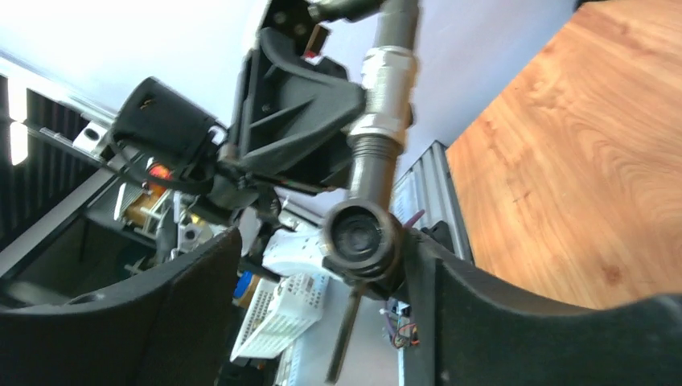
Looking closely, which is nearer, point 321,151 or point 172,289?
point 172,289

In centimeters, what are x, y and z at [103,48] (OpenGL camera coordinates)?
(-40.9, 24.8, -59.7)

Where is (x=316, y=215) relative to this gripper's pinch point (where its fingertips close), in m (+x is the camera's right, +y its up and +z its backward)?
(-0.041, -0.035, -0.610)

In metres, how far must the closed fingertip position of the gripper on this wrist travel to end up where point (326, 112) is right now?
0.059

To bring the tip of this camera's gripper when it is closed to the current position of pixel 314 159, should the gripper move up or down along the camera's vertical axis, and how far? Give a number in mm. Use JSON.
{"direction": "up", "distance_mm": 39}

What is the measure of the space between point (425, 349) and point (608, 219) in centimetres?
25.4

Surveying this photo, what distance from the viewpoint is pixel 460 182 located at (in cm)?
50.3

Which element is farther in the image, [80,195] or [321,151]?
[80,195]

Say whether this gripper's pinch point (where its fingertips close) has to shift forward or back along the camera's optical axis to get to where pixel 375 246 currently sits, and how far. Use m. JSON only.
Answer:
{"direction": "back", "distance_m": 0.020}

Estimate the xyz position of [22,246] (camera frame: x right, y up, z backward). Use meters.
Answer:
(-3.341, -0.589, -3.634)

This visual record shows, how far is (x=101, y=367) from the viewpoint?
0.061 m

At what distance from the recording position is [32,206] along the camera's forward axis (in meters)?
3.674

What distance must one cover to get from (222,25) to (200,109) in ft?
1.144

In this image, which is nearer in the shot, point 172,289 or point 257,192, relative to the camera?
point 172,289

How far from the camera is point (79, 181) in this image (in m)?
4.121

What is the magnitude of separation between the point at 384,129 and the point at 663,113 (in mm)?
285

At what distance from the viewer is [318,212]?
0.763 m

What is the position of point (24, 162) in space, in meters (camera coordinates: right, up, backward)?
(-3.032, 0.272, -3.314)

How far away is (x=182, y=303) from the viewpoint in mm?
91

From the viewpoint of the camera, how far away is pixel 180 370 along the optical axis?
0.090 m

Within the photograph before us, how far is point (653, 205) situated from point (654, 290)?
0.214 ft

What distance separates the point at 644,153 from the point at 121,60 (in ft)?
2.433

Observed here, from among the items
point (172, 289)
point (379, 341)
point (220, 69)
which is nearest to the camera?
point (172, 289)

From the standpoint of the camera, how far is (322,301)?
0.732 meters

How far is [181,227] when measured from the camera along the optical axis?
63.4 centimetres

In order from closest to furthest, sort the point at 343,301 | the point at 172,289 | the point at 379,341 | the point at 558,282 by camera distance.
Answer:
the point at 172,289 → the point at 558,282 → the point at 379,341 → the point at 343,301

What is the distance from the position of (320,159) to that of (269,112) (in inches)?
1.67
